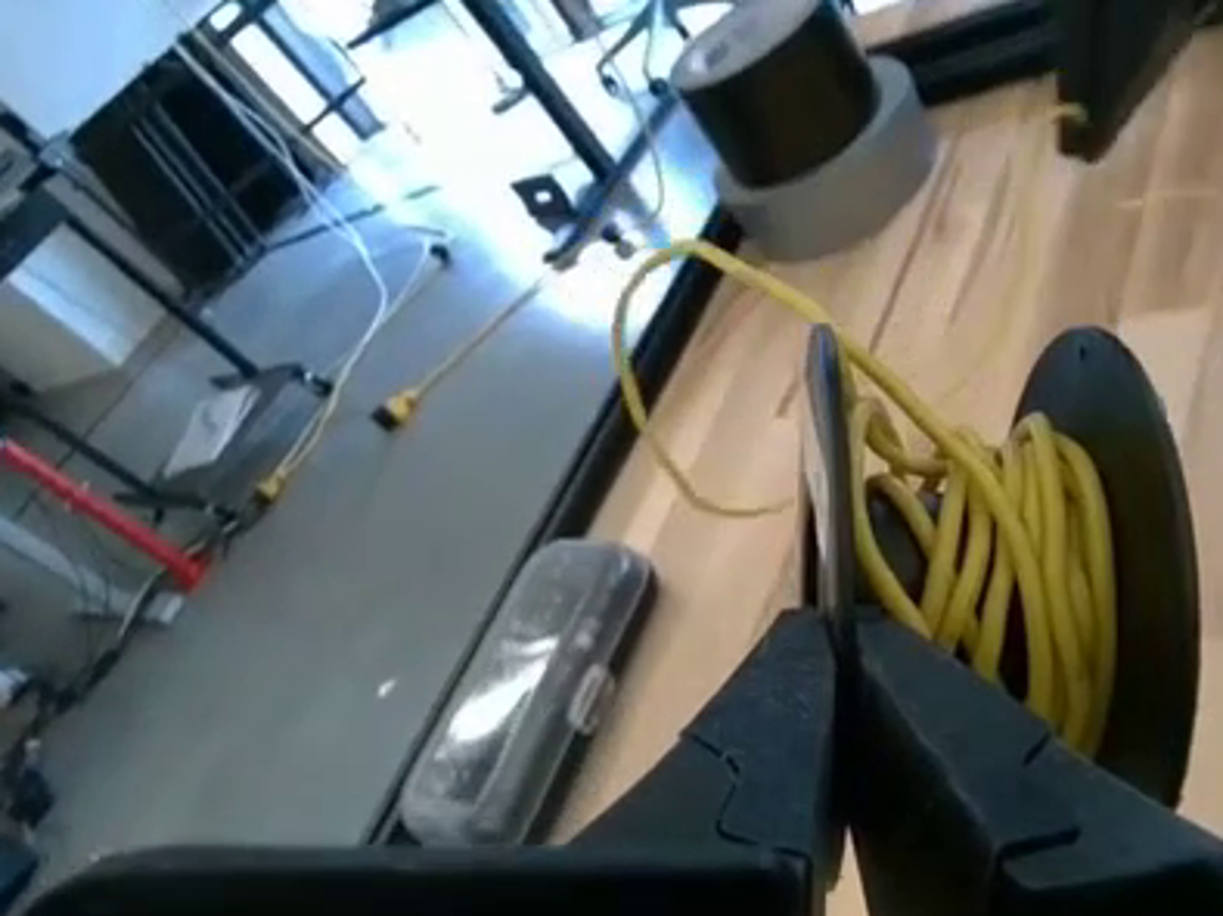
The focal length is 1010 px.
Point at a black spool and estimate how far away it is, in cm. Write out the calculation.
Location: (771, 76)
Endpoints: (702, 131), (856, 39)
Span in the image = √((856 - 702)² + (131 - 39)²) = 179 px
Physical span ≈ 10.5 cm
Depth = focal length · physical span / span in the image = 1010 · 10.5 / 179 = 59.2 cm
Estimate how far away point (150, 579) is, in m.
3.075
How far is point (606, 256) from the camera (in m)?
2.998
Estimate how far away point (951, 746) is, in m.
0.072
